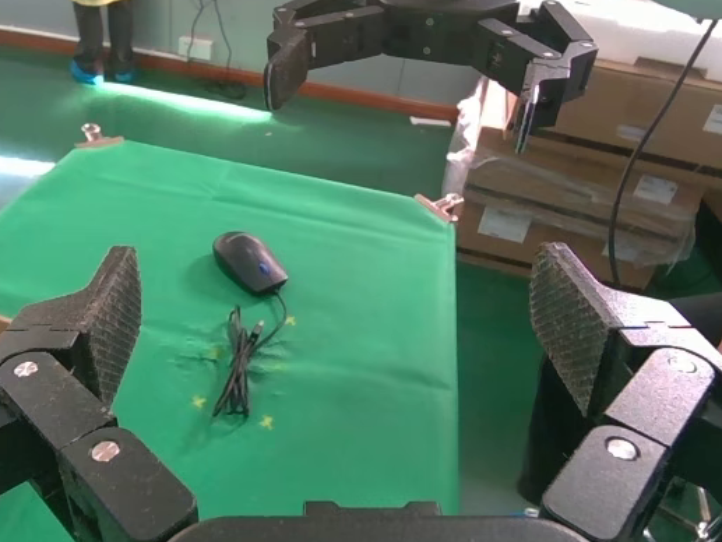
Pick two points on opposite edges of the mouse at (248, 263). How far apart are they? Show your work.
Actual size ~ 6.1 cm
Edge pixels: (232, 280), (267, 245)
Size in the image = sqrt((267 - 232)**2 + (280 - 245)**2) = 49 px
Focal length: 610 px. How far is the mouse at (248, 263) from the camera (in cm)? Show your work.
Distance = focal length * actual size / size in the image = 610 * 6.1 / 49 = 75.9 cm
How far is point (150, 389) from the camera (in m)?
0.567
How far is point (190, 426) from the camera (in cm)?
53.9
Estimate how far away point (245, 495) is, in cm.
48.6
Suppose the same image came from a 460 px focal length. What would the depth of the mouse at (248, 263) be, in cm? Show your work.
Distance = focal length * actual size / size in the image = 460 * 6.1 / 49 = 57.3 cm
